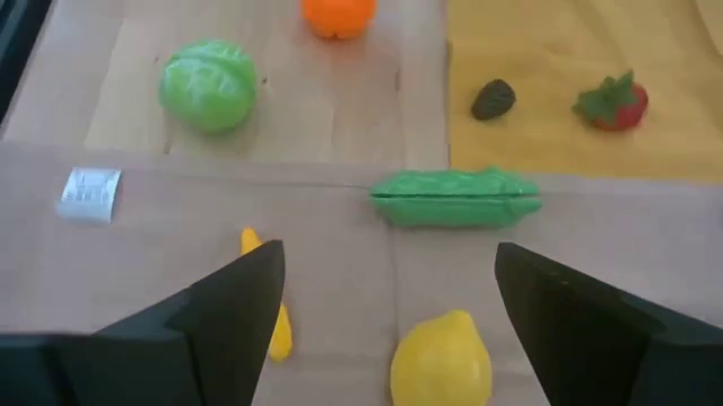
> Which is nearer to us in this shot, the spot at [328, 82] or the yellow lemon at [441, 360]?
The yellow lemon at [441, 360]
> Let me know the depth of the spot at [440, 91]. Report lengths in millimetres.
About 251 millimetres
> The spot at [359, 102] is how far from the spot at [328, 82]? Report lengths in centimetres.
About 2.5 centimetres
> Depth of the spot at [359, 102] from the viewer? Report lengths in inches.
About 9.5 inches
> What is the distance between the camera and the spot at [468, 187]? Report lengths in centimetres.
About 19.6 centimetres
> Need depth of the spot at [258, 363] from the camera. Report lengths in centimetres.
About 8.5 centimetres
